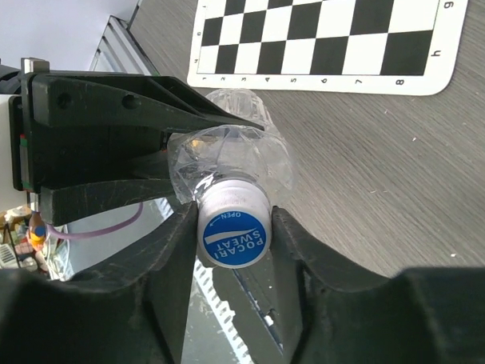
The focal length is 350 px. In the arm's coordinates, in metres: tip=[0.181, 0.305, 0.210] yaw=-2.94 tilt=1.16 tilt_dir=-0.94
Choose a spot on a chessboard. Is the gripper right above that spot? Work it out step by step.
Chessboard: pixel (359, 36)
Where the gripper would land: (396, 212)
Error right in the picture ≈ -0.023 m
Error up in the picture ≈ 0.161 m
Picture right, in the arm's axes = (cos(yaw), sin(yaw)) = (cos(-2.94), sin(-2.94)) = (-0.980, -0.200)
Picture up, in the arm's axes = (-sin(yaw), cos(yaw)) = (0.200, -0.980)
Move = error right * picture right + error up * picture up = -0.023 * (-0.980, -0.200) + 0.161 * (0.200, -0.980) = (0.055, -0.153) m
Target = tip + move = (0.181, 0.305) + (0.055, -0.153) = (0.236, 0.152) m
Distance to move = sqrt(0.055^2 + (-0.153)^2) = 0.163 m
Lined up (within 0.02 m)? 0.163 >= 0.02, so no
